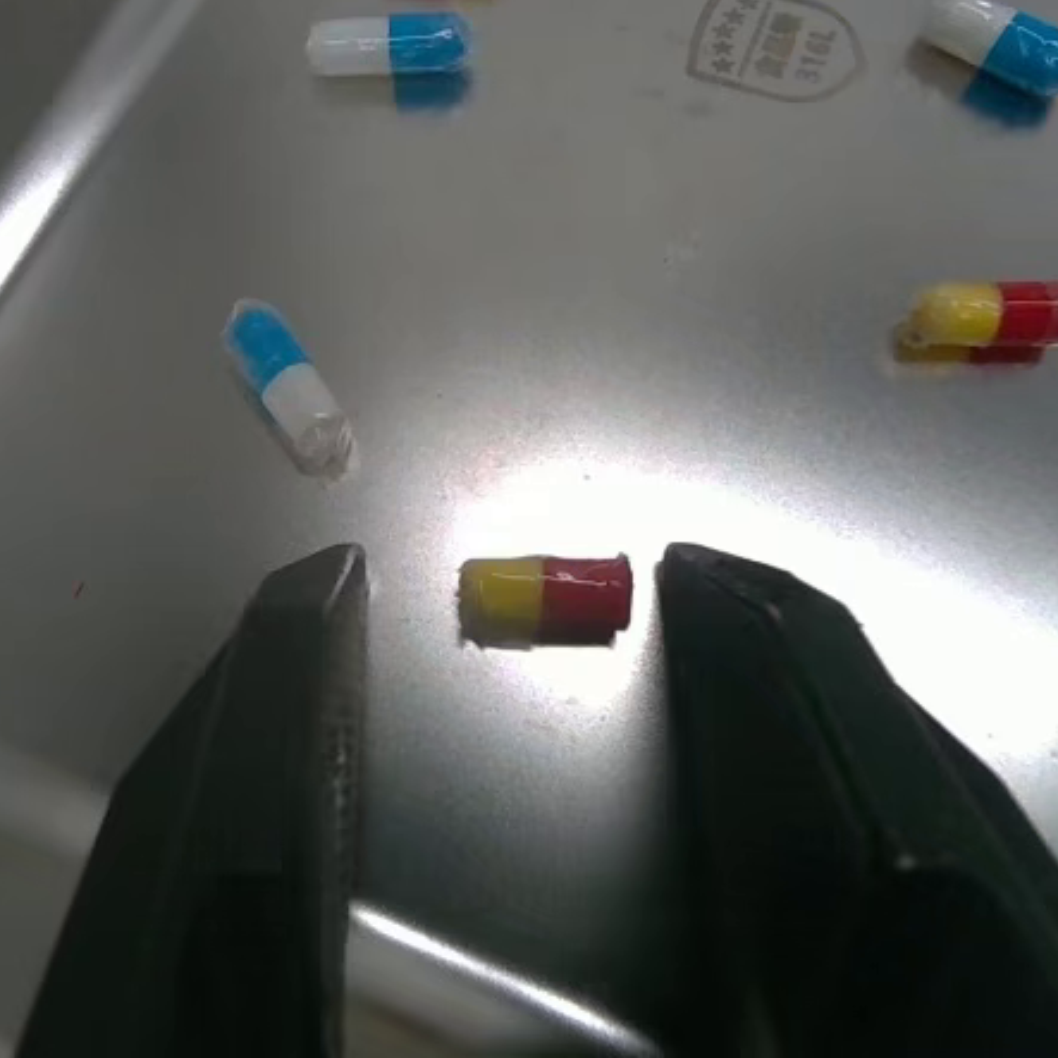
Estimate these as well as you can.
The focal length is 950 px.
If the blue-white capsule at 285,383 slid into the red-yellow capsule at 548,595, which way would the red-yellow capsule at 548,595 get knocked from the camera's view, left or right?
right

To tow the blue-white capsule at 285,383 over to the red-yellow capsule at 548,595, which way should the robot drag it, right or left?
right

